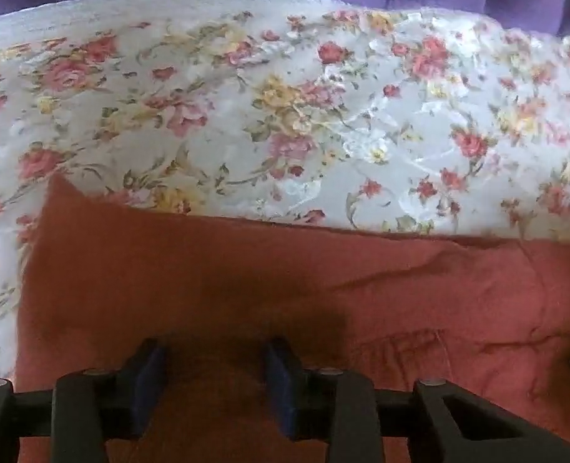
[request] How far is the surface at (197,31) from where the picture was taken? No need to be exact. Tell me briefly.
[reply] Around 312 mm.
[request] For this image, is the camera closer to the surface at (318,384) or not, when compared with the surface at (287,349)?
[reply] Yes.
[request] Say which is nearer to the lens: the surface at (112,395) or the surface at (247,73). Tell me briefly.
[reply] It looks like the surface at (112,395) is nearer.
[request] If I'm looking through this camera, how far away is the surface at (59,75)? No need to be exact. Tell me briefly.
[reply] Close to 276 mm.
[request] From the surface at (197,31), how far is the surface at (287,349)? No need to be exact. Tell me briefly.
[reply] Estimated: 259 mm.
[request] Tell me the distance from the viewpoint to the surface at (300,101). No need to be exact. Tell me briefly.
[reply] Roughly 278 mm.
